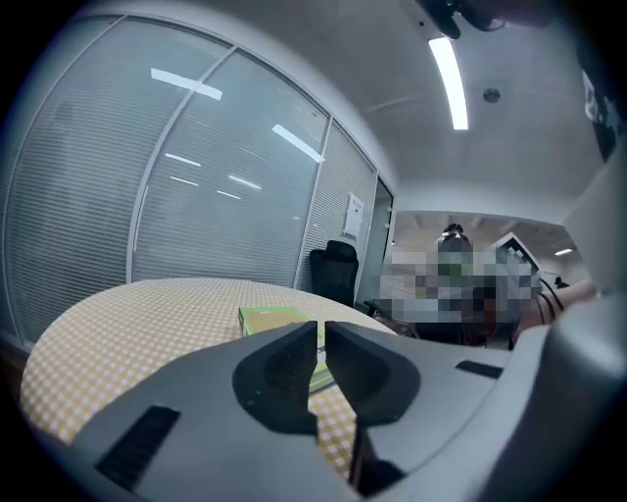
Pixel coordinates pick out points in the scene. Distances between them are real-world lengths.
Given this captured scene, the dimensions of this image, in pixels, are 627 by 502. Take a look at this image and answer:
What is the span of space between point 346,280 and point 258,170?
3.759 ft

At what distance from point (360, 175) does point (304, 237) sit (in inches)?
46.02

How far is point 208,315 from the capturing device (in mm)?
354

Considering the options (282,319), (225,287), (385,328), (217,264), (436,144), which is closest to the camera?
(282,319)

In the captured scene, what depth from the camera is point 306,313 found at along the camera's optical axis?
0.55m

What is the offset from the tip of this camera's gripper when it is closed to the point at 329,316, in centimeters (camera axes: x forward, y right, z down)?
(44.8, 4.6, 21.0)

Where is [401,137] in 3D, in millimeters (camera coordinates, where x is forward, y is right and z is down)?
(2216, 1644, -2181)

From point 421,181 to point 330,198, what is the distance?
2377mm

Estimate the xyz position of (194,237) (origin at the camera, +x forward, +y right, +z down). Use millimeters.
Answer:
(668, -660, -68)

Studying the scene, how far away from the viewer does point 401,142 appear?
230.5 centimetres

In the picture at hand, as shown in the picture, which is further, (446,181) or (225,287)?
(446,181)

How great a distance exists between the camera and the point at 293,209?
3.615 feet

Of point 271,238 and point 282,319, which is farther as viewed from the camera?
point 271,238

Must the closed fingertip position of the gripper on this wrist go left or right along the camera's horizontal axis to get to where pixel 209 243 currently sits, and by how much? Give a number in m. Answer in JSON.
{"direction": "left", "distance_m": 0.614}

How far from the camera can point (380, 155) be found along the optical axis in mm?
2017

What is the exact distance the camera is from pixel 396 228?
110.65 inches

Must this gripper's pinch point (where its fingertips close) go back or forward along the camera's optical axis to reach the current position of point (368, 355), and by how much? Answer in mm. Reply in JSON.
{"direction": "back", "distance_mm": 47}

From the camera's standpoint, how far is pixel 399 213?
106.60 inches

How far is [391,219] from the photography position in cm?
264.6

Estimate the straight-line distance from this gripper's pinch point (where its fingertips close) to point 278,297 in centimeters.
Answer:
59.6

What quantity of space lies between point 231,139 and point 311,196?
718mm

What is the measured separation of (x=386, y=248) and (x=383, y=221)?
1.693ft

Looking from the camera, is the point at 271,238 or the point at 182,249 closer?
the point at 182,249

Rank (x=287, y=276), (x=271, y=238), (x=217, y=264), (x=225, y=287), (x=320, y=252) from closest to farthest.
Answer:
(x=225, y=287) < (x=217, y=264) < (x=271, y=238) < (x=287, y=276) < (x=320, y=252)

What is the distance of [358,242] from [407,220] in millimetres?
1605

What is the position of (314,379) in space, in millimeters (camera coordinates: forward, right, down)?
(205, -2, 223)

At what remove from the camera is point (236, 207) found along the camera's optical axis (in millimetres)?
811
